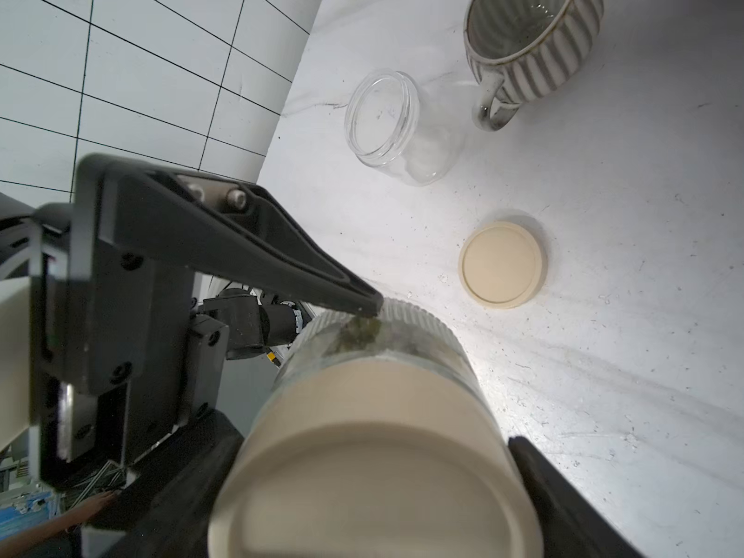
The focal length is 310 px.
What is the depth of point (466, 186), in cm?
34.4
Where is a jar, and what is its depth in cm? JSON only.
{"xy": [401, 134], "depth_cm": 29.7}
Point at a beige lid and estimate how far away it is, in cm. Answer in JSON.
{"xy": [501, 256], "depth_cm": 30.1}
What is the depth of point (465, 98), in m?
0.35
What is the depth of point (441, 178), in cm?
36.4
